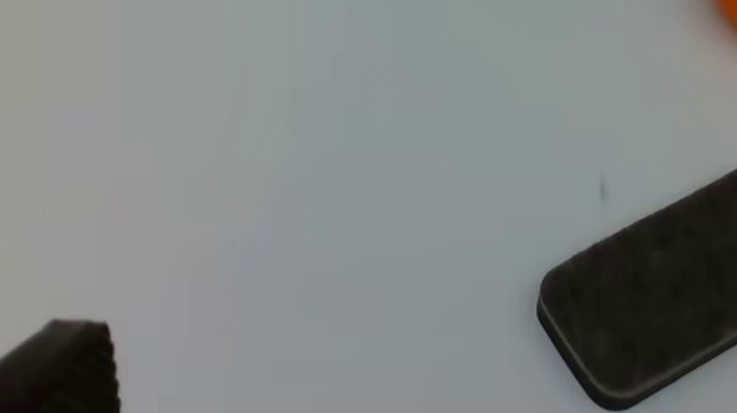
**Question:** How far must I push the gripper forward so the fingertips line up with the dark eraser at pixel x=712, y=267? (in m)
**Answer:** 0.223

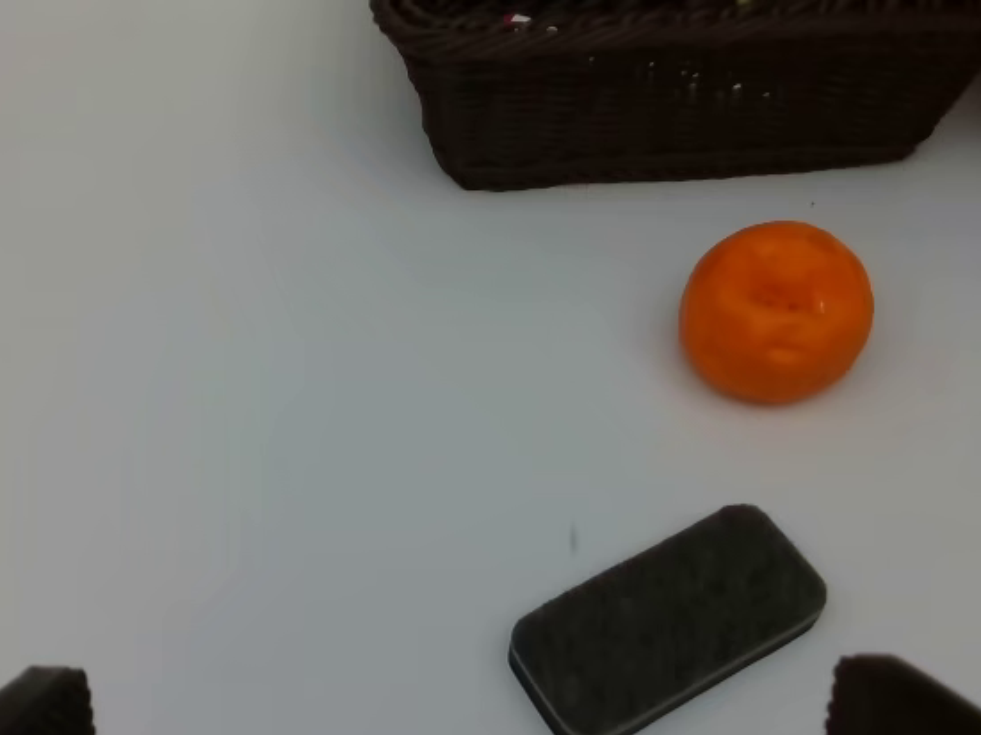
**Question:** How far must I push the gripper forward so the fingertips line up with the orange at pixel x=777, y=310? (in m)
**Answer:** 0.303

